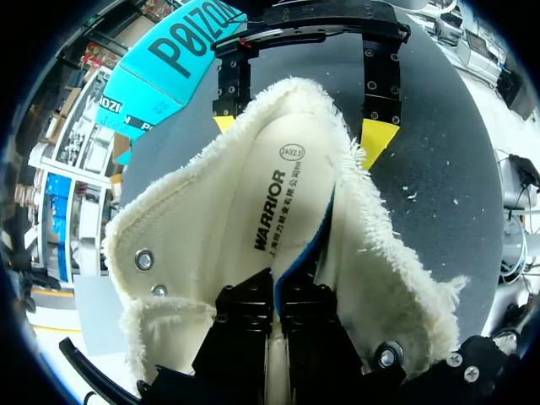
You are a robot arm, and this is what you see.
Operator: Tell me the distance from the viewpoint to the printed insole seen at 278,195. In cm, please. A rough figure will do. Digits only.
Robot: 10
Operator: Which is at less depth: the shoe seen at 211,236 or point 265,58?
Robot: shoe seen at 211,236
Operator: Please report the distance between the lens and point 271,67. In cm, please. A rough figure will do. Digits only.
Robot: 17
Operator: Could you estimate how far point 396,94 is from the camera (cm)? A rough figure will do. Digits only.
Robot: 6
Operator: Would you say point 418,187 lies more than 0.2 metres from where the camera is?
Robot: no
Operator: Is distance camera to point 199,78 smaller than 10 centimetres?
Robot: no
